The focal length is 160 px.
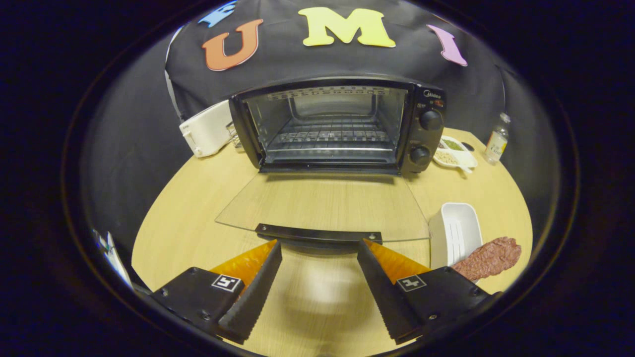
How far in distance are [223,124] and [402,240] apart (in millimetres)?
631

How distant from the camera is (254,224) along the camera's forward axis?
0.792 feet

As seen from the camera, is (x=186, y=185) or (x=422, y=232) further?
(x=186, y=185)

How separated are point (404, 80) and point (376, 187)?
218 mm

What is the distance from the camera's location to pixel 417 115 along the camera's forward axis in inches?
7.43

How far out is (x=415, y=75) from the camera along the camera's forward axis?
424mm

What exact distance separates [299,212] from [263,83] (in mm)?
621

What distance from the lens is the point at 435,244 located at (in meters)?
0.160

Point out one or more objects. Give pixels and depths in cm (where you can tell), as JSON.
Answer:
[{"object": "white dish", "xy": [456, 233]}, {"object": "divided condiment dish", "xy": [454, 153], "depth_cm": 31.2}, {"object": "food", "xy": [488, 258]}, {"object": "toaster oven", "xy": [342, 126], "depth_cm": 39.7}, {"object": "door handle", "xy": [317, 233], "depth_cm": 18.6}, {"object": "small bottle", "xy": [497, 139]}]

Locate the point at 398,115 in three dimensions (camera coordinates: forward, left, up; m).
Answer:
(0.227, -0.130, 0.127)

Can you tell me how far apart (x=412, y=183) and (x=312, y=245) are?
233 mm

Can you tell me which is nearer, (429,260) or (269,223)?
(429,260)

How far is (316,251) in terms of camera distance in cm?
20.0

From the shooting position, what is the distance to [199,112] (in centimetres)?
55.3

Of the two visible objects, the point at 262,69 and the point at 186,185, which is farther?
the point at 262,69

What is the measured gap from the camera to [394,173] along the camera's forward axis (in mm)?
273

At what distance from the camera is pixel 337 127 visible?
1.293 ft

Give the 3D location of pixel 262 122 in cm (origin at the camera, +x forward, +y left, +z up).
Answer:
(28.7, 12.1, 13.4)
